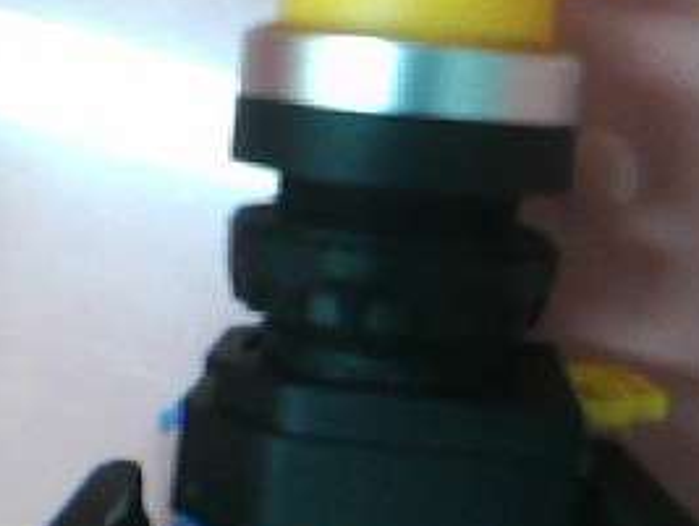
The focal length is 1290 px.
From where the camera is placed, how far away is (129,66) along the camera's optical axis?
13.4 centimetres

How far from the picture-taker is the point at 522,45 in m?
0.095

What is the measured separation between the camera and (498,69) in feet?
0.298

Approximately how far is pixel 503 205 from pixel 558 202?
35 mm

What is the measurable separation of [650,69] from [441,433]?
54 mm

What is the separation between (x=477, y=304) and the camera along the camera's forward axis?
0.306 feet

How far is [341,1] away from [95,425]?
0.063 metres

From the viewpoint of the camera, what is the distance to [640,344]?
0.132 metres

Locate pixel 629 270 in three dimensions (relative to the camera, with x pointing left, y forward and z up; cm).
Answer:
(-2.9, 13.2, -0.1)

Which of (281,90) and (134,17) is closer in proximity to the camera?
(281,90)

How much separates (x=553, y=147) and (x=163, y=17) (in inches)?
2.13

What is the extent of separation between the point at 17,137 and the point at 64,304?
18 mm

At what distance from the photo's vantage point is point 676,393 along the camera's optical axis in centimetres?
13.3

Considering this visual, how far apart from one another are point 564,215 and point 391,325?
45 millimetres

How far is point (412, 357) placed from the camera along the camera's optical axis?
9.4cm

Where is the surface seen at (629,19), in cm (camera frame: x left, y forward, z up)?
(-2.8, 13.0, 2.5)

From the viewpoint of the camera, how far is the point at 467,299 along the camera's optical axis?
0.305ft

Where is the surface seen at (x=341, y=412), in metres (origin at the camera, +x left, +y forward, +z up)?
(0.001, 0.092, -0.011)

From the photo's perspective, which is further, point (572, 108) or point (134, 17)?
point (134, 17)

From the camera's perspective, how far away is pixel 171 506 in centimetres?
9.9
